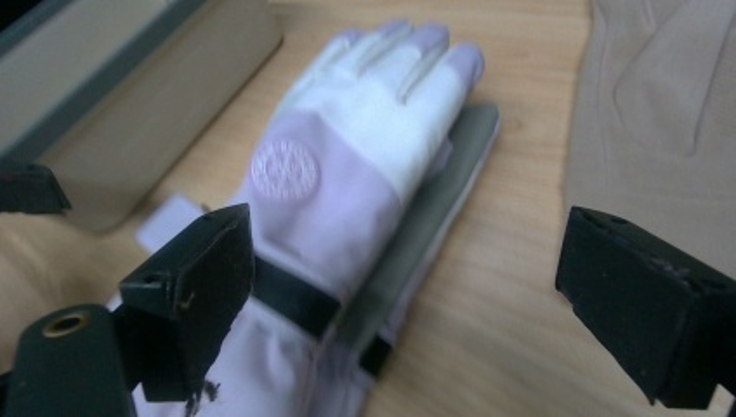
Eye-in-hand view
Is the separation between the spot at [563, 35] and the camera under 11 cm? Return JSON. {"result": false}
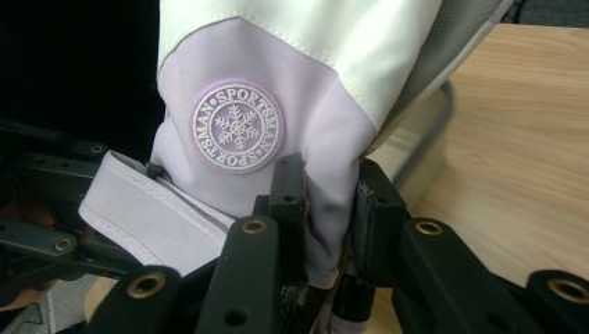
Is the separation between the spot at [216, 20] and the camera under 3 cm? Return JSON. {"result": false}
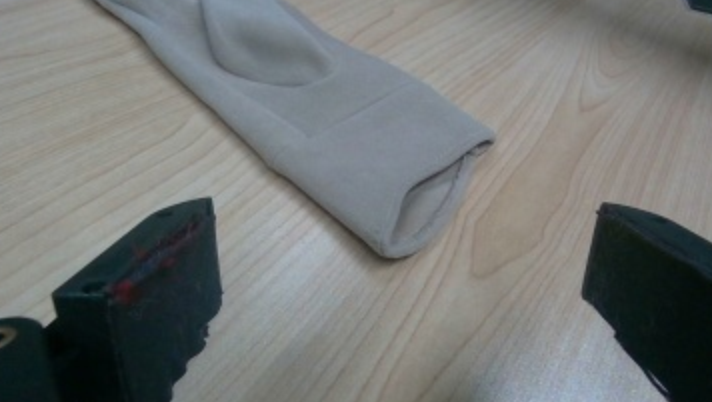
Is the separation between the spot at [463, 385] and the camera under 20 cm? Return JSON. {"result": true}
